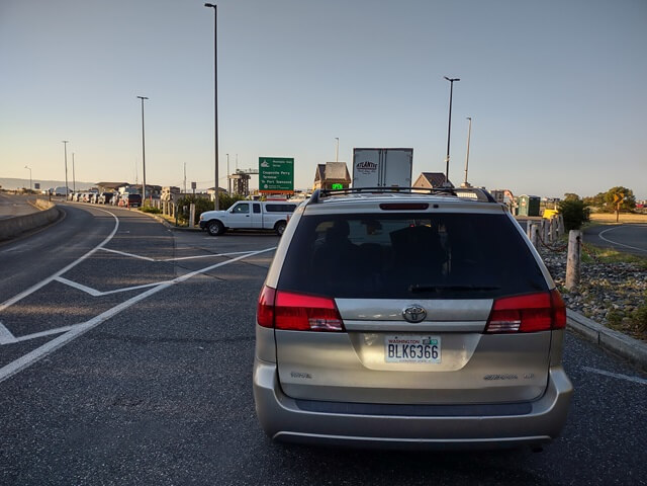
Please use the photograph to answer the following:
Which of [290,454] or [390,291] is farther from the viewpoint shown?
[290,454]

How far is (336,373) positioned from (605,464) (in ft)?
6.48

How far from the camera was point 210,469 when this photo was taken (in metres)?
3.03

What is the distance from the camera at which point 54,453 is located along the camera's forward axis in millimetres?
3199

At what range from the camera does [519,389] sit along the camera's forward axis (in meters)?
2.63

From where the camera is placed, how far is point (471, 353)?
8.52 feet

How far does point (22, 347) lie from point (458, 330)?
4.99m

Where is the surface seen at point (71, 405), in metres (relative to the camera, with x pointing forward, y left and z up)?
(3.92, 2.08, -1.34)

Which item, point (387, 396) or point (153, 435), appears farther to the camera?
point (153, 435)

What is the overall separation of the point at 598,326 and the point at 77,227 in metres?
26.2

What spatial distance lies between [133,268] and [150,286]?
8.41 feet

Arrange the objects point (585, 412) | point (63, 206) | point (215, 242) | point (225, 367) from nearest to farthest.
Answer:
point (585, 412) < point (225, 367) < point (215, 242) < point (63, 206)

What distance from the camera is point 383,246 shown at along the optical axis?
9.56 ft

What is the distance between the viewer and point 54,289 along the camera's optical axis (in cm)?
888

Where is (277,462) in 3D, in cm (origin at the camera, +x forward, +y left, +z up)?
(311, 30, -143)

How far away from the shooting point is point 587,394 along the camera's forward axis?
13.9 ft

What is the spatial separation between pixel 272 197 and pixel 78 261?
1716cm

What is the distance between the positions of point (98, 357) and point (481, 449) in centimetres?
408

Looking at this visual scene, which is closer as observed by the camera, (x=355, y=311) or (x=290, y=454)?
(x=355, y=311)

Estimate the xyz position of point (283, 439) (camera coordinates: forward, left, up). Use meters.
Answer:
(2.70, 0.23, -1.11)

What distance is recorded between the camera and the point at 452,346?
102 inches

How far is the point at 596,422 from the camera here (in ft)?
12.1

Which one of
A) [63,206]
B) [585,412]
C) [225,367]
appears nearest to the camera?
[585,412]
